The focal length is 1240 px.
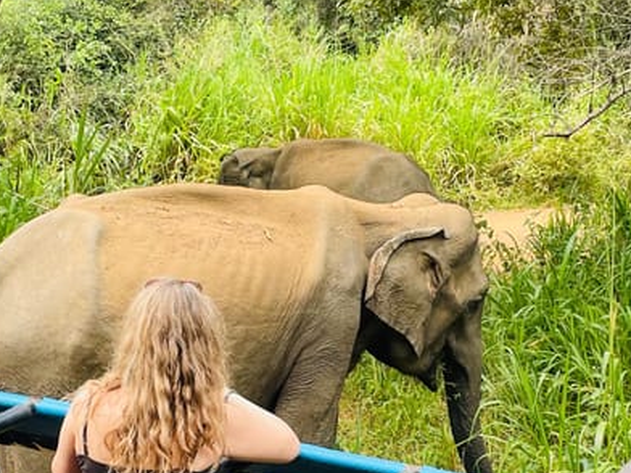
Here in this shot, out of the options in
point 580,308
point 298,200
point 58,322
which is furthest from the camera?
point 580,308

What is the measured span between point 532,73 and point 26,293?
4.33 meters

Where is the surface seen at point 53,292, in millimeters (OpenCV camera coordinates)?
(-1014, 214, 4755)

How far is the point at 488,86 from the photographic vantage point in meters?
12.4

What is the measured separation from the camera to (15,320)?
4.75m

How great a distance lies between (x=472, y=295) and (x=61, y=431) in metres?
3.03

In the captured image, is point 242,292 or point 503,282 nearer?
point 242,292

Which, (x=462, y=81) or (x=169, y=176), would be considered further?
(x=462, y=81)

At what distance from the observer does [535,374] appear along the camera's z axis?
6.58 metres

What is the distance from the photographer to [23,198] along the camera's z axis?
782 centimetres

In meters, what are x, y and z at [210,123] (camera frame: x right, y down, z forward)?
(-0.89, -0.95, 10.47)

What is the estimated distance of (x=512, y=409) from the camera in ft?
20.5

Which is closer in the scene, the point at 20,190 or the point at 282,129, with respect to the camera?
the point at 20,190

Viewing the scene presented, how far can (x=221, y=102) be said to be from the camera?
10666 millimetres

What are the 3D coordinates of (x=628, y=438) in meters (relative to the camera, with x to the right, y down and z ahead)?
(1.44, 0.93, 5.69)

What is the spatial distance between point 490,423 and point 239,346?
175cm

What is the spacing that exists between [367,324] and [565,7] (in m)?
2.63

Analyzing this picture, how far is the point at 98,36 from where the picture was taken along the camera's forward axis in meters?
12.7

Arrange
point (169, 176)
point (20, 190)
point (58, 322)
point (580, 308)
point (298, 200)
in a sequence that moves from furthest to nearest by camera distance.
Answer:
point (169, 176)
point (20, 190)
point (580, 308)
point (298, 200)
point (58, 322)

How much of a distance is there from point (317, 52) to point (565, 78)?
20.4 feet

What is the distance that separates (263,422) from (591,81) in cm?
365

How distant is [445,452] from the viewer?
20.6 feet

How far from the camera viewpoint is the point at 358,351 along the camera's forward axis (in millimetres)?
5788
